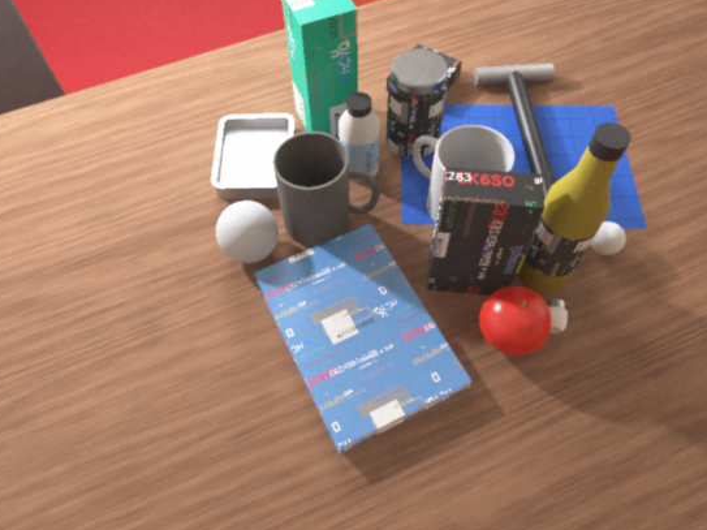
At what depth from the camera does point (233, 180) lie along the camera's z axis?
30.77 inches

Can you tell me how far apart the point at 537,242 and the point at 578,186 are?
0.10 m

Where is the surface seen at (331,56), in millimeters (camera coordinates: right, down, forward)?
(-27, -251, 703)

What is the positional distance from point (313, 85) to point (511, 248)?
1.055ft

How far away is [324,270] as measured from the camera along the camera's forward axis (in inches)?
26.92

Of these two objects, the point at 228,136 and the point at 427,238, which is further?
the point at 228,136

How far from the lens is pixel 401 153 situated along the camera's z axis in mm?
790

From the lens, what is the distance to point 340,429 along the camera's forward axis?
0.59m

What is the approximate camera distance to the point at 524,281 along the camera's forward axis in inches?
27.26

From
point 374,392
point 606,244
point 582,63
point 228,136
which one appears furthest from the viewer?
point 582,63

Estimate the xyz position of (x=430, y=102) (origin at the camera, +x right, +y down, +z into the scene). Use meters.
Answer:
(0.093, -0.197, 0.710)

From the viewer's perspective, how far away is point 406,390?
60.8 centimetres

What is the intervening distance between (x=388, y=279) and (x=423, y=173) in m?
0.16

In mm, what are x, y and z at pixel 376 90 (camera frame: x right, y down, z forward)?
(35, -260, 870)

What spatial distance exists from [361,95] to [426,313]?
26.8cm

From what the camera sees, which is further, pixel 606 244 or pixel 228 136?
pixel 228 136

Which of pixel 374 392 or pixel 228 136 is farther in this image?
pixel 228 136

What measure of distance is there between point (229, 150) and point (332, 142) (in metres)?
0.20

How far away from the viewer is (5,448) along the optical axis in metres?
0.60

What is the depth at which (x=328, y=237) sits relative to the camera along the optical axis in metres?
0.72

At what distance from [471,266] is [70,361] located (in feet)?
1.52

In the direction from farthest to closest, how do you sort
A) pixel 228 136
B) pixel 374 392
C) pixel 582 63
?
pixel 582 63 > pixel 228 136 > pixel 374 392

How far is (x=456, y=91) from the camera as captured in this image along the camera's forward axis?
34.10 inches
